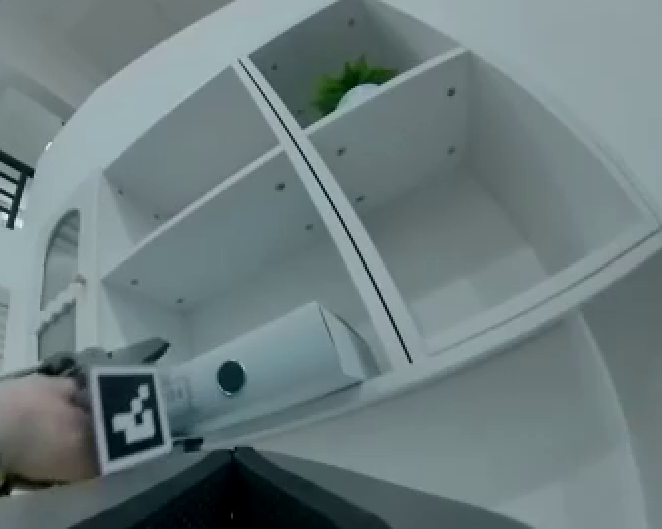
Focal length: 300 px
Is the green plant less than 0.23m from the camera?
nope
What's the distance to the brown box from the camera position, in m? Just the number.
brown box not visible
